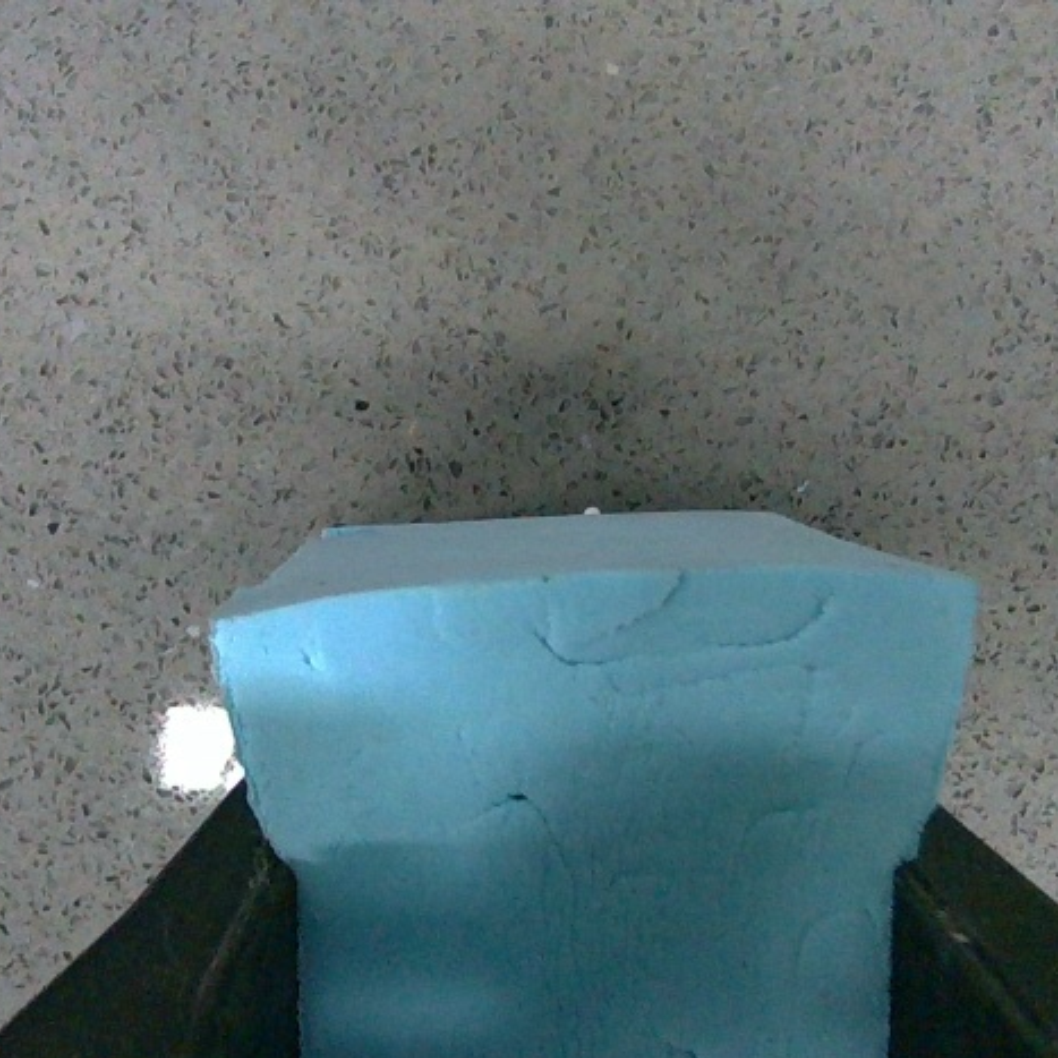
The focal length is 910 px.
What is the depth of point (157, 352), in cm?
19.2
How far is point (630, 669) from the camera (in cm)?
7.1
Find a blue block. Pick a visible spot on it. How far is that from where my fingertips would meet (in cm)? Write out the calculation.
Where the fingertips would meet: pixel (551, 747), depth ~ 10.2 cm
Blue block: pixel (592, 775), depth ~ 7.2 cm
Ahead = object depth - fingertip depth = 7.2 - 10.2 = -3.0 cm
Right of the fingertips ~ 0.1 cm
Down from the fingertips ~ -0.4 cm
Total distance = sqrt(ahead**2 + right**2 + down**2) = sqrt((-3.0)**2 + 0.1**2 + (-0.4)**2) = 3.0 cm
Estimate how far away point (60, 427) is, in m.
0.191
